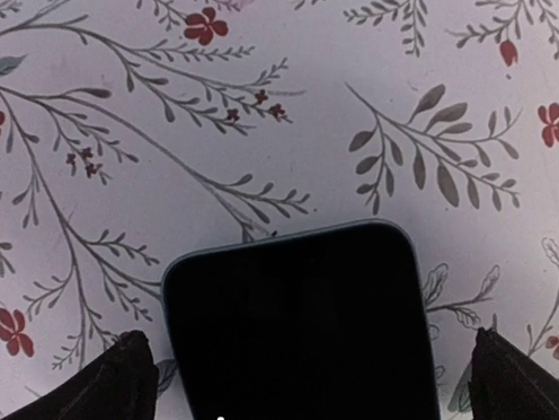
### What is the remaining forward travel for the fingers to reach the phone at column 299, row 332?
0.006 m

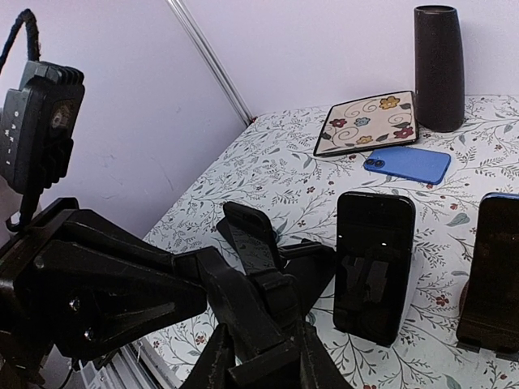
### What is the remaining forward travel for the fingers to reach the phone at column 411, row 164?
0.318 m

